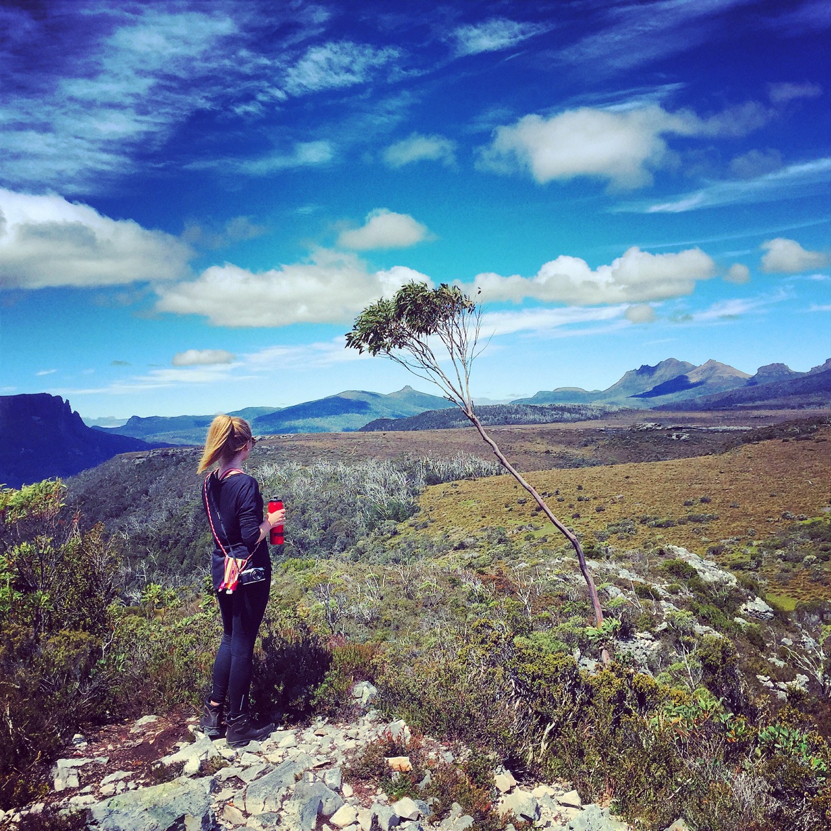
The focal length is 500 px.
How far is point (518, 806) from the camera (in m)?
3.184
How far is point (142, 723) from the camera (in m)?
3.943
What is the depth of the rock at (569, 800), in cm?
334.8
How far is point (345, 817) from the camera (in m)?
2.943
